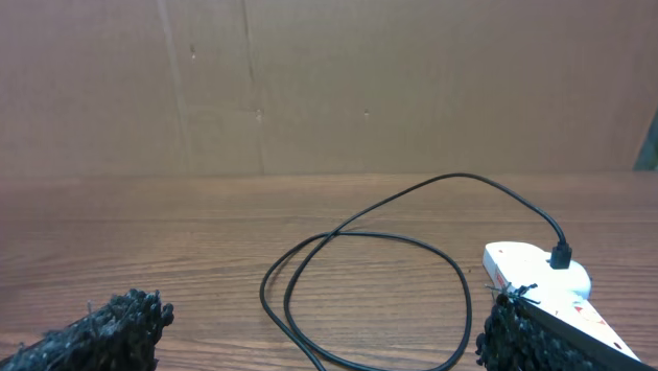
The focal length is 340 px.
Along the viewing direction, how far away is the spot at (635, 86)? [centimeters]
53.1 cm.
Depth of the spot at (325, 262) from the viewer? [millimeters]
401 mm.
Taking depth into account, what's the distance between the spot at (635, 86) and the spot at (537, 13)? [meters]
0.203 m.
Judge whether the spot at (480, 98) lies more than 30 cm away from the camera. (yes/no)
Yes.
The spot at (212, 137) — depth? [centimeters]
62.8 cm.
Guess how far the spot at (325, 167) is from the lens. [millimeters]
634 mm.
